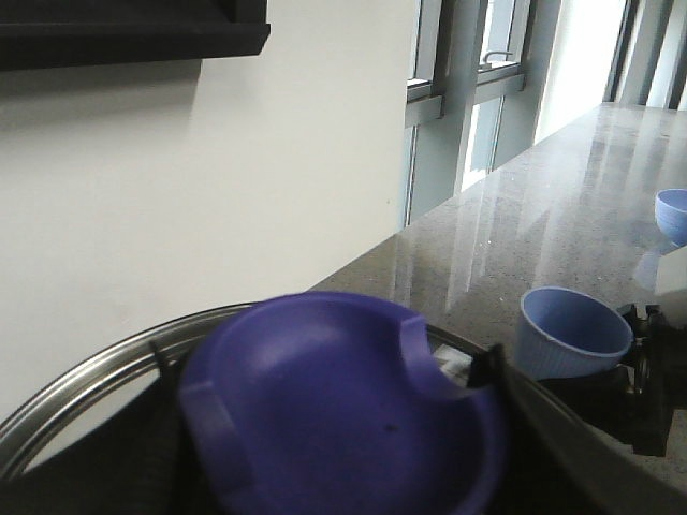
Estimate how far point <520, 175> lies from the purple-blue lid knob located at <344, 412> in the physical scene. approx. 1156 mm
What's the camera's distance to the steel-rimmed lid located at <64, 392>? approx. 173 mm
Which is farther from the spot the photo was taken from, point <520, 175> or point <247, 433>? point <520, 175>
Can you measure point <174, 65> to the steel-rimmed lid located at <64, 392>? approx. 318 mm
